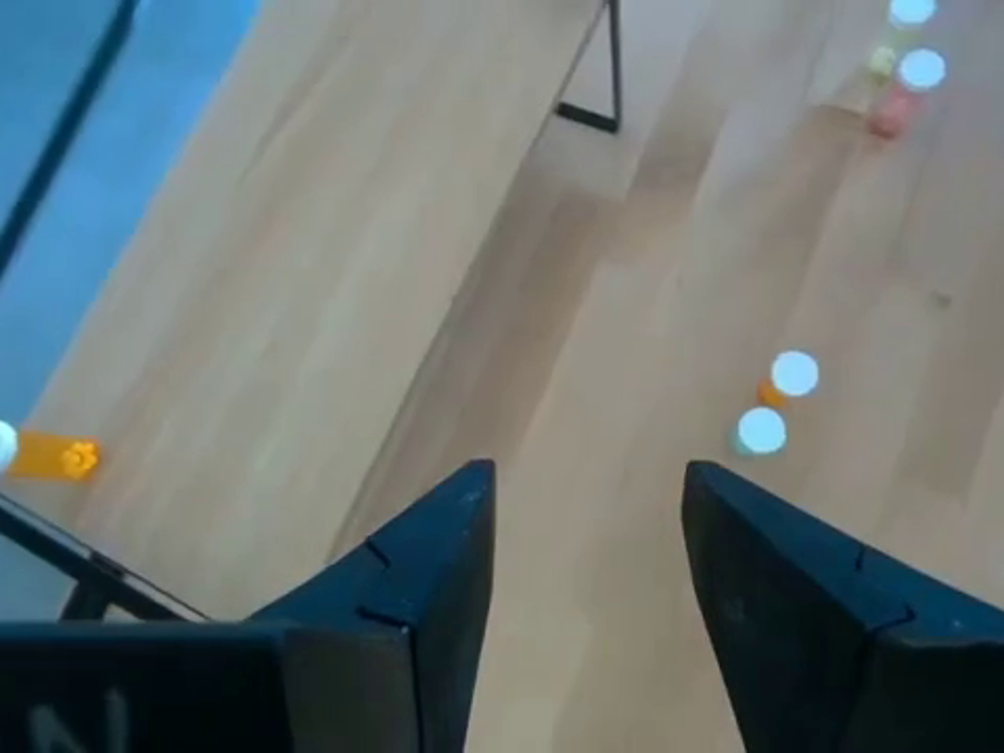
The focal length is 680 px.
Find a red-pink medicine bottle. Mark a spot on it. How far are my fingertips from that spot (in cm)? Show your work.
Where the fingertips would meet: pixel (587, 501), depth ≈ 11.0 cm
Red-pink medicine bottle: pixel (921, 72), depth ≈ 43.3 cm
Forward = object depth − fingertip depth = 43.3 − 11.0 = 32.3 cm
Right of the fingertips ≈ 24.7 cm
Down from the fingertips ≈ -22.0 cm
Distance = √(forward² + right² + down²) = √(32.3² + 24.7² + (-22.0)²) = 46.2 cm
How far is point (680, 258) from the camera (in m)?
0.496
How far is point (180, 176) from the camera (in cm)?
39.4
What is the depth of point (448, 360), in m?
0.505
